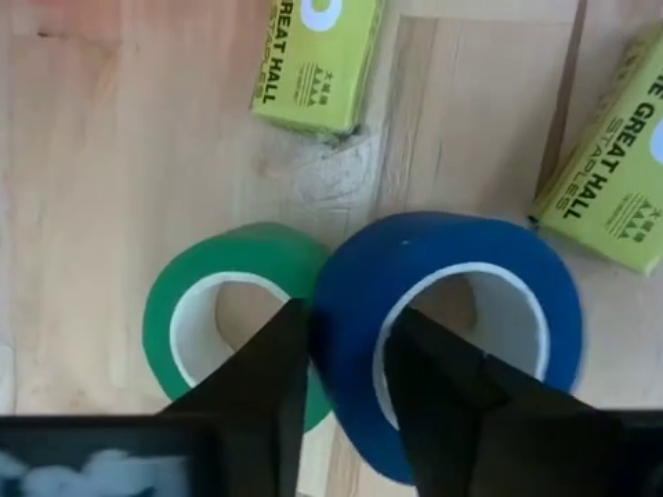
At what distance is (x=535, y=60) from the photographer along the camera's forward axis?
0.118m

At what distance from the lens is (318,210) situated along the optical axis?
13.7 centimetres

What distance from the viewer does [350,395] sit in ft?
0.300

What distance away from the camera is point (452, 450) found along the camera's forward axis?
0.070 m

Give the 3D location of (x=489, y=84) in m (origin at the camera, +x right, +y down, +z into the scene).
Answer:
(0.042, -0.044, 0.121)

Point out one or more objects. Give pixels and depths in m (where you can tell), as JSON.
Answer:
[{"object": "green tape roll", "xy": [223, 325], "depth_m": 0.149}, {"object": "blue ring-shaped tape roll", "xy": [441, 238]}]

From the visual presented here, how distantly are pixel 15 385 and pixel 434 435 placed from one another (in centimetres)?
18.1

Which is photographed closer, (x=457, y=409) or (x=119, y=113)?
(x=457, y=409)

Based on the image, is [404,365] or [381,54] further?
[381,54]

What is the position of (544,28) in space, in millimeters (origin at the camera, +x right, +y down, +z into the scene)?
(55, -56, 116)

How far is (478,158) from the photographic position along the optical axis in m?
0.125

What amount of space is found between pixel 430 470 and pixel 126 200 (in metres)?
0.127

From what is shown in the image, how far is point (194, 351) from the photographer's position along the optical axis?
0.427 ft

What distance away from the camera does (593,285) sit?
0.124 meters

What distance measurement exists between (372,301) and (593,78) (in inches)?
3.29

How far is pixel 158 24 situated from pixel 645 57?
0.133 m

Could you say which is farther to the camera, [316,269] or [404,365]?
[316,269]

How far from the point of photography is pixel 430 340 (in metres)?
0.083
